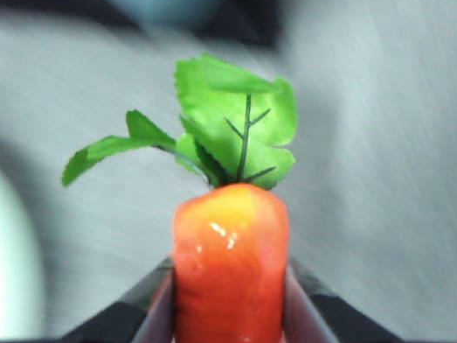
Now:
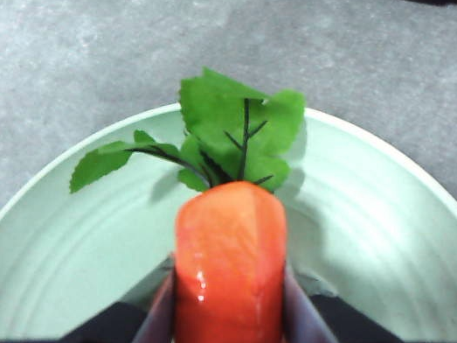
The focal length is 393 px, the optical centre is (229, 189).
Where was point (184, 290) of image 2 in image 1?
moved
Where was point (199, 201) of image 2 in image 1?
moved
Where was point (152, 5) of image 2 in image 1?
out of view
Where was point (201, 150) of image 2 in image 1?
moved
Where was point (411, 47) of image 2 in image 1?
[14, 68]
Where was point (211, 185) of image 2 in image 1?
moved
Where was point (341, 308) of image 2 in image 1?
on the gripper
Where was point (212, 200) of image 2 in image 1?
moved
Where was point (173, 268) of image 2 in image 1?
on the gripper
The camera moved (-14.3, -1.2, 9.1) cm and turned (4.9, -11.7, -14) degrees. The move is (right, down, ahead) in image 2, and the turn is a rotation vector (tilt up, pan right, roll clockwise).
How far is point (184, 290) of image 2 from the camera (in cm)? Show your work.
Match in image 1: it moved, so can't triangulate
Depth ≈ 11.2 cm
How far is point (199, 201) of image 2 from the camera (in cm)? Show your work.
Match in image 1: it moved, so can't triangulate
Depth ≈ 11.7 cm
